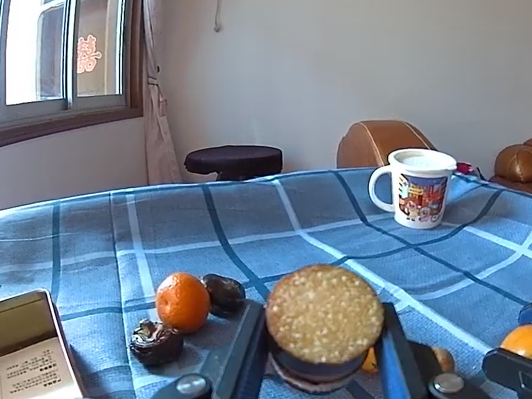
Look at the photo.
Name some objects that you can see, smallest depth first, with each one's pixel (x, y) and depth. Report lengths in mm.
1. dark dried date: [227, 296]; 294 mm
2. white printed mug: [420, 177]; 481 mm
3. brown leather sofa: [369, 143]; 1520 mm
4. black round stool: [230, 162]; 2058 mm

